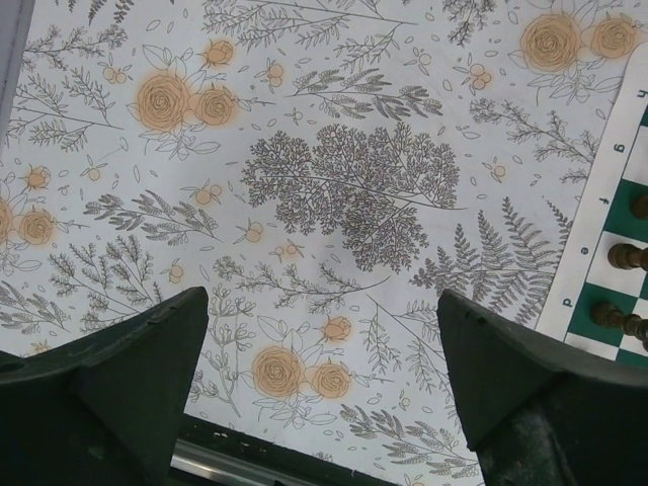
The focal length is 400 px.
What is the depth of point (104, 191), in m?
0.30
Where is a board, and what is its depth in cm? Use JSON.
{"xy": [585, 280], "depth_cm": 27.2}
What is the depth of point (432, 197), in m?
0.28
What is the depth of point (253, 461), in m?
0.30
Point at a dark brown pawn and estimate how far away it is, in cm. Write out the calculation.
Location: (624, 255)
Endpoints: (627, 269), (629, 244)
Size in the image = √((629 − 627)² + (269 − 244)²) = 25 px
Physical size ≈ 1.7 cm
Distance = focal length × physical size ÷ size in the image = 400 × 1.7 ÷ 25 = 27.2 cm
